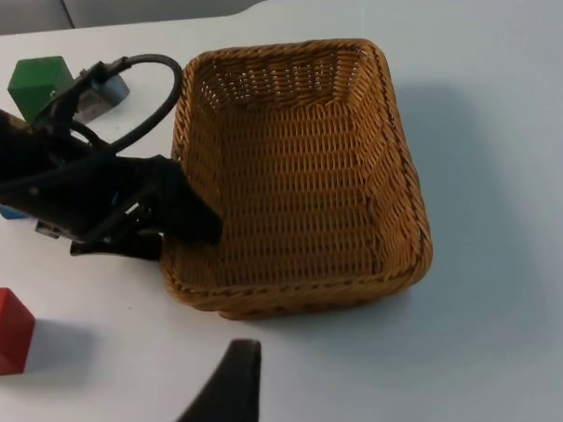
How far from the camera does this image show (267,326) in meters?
0.460

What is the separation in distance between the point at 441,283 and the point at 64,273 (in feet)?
1.081

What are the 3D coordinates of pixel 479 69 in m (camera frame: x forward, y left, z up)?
(0.643, -0.221, 0.158)

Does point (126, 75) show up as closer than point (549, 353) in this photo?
No

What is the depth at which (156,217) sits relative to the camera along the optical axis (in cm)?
41.7

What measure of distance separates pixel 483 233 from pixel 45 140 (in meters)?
0.360

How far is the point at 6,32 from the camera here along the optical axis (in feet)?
2.780

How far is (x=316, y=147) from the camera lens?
1.904 ft

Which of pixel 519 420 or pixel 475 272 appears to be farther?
pixel 475 272

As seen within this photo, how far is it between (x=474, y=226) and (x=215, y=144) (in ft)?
0.861

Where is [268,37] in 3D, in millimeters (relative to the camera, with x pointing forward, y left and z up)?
(715, 16, 216)

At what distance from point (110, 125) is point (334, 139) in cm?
24.9

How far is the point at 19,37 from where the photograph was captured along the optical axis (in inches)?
29.82

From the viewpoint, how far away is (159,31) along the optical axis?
741mm

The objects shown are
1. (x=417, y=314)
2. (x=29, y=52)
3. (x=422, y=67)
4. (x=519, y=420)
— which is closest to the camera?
(x=519, y=420)

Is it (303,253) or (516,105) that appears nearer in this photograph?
(303,253)

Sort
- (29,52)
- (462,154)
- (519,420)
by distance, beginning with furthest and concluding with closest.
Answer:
(29,52) > (462,154) > (519,420)

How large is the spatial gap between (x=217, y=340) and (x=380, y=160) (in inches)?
8.52

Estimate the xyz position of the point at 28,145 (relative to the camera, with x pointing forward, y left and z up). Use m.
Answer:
(0.353, 0.155, 0.040)

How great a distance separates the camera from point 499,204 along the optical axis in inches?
20.46

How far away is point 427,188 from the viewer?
1.768 feet

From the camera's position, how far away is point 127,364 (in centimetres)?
44.8

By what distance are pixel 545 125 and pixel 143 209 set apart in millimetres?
411
